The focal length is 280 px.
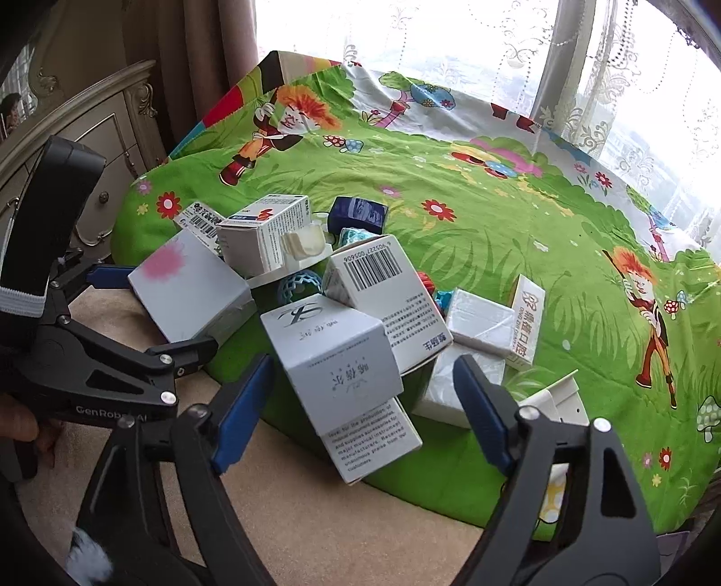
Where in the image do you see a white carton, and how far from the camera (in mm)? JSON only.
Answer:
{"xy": [331, 356], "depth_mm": 96}

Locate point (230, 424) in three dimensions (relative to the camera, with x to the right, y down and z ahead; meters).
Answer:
(-0.041, 0.044, 0.069)

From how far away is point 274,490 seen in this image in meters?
0.12

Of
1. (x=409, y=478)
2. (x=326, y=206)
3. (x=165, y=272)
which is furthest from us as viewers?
(x=326, y=206)

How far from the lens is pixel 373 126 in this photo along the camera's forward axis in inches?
17.04

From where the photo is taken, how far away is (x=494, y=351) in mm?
146

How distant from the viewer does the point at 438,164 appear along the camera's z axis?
1.194ft

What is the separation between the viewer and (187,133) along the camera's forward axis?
0.50 meters

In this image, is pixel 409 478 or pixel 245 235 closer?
pixel 409 478

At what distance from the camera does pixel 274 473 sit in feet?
0.41

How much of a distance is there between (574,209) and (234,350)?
0.49 meters

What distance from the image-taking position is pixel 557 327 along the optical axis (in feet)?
0.66

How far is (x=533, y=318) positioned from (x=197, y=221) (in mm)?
289

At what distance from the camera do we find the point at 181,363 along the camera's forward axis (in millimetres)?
117

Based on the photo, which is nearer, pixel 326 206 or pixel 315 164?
pixel 326 206

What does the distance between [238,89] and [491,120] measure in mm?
460

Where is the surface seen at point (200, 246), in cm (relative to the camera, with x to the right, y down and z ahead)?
(-12.2, -2.5, 17.9)

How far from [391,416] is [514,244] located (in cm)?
23.0
